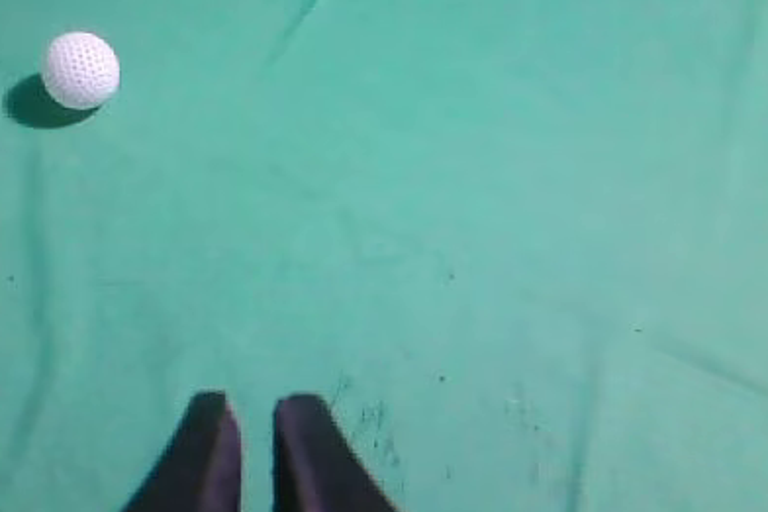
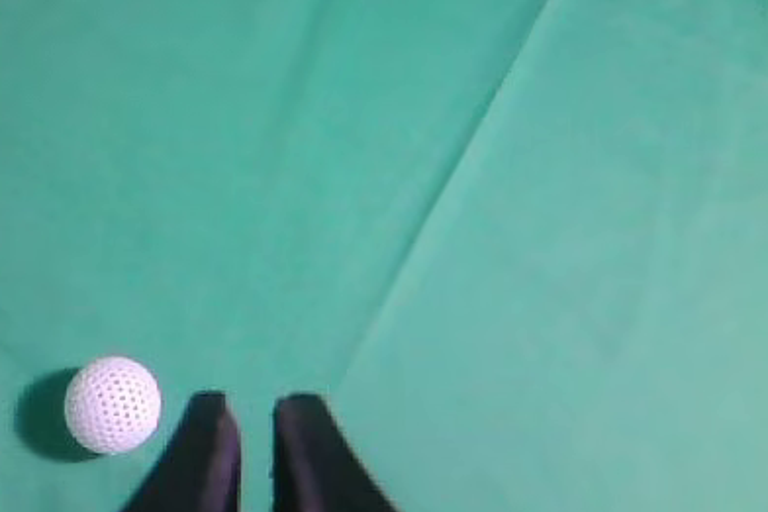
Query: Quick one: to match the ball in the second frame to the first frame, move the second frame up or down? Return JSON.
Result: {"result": "up"}
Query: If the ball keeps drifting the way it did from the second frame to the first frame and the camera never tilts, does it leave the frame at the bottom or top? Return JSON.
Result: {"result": "top"}
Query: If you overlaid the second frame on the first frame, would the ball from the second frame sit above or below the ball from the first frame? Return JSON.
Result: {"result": "below"}
